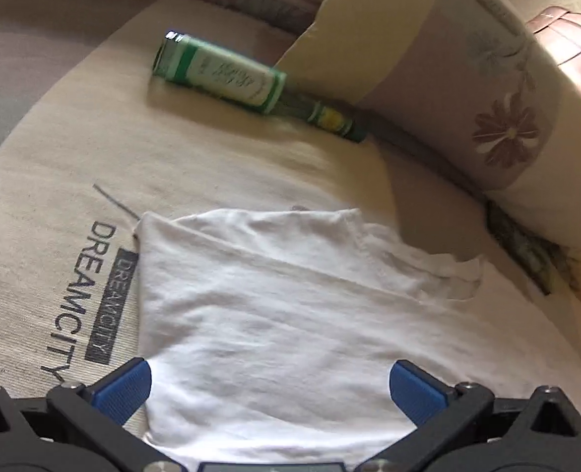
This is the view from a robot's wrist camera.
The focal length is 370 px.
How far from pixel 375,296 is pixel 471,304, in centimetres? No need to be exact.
Roughly 12 centimetres in a straight line.
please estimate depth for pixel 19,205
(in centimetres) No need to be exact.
About 19 centimetres from the camera.
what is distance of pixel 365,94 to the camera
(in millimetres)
Close to 408 millimetres.
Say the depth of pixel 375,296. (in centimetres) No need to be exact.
Close to 28 centimetres.
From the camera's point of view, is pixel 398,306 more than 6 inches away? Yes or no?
yes
